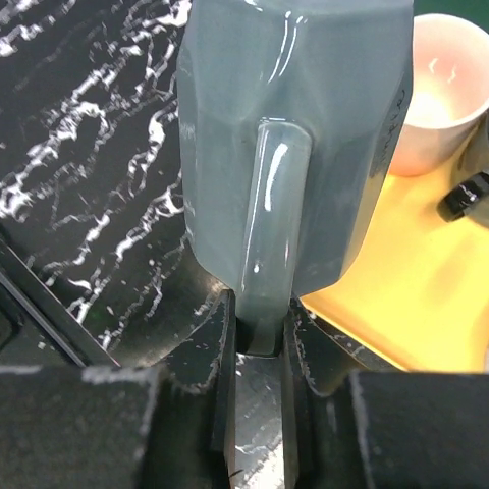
Which side of the yellow tray near column 431, row 285 do I nudge, right or left, so it ends up farther from the middle of the image?
left
Compared with the right side of the image, does the left side show less or more of the yellow tray near column 431, row 285?
less
